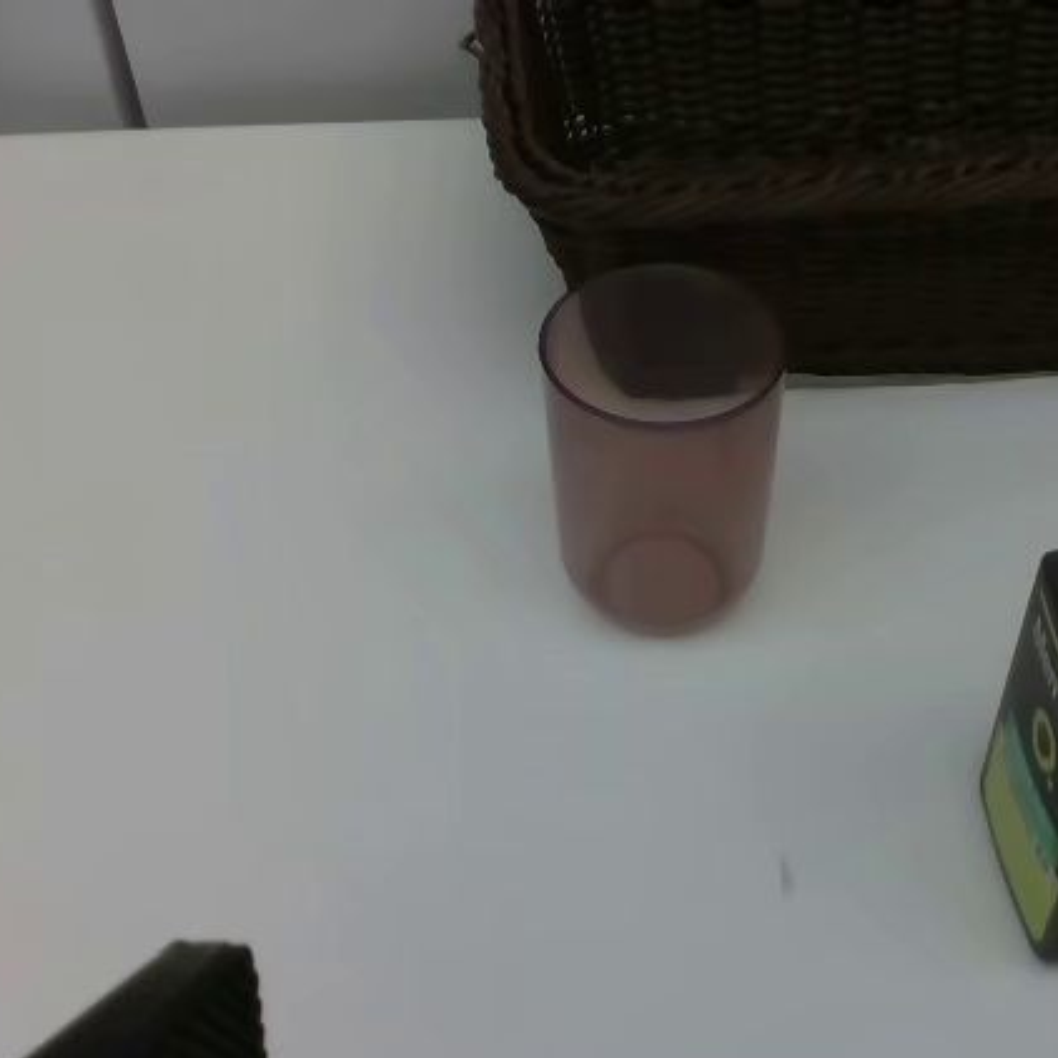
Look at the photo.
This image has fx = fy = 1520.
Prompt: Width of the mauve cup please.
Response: 6.2 cm

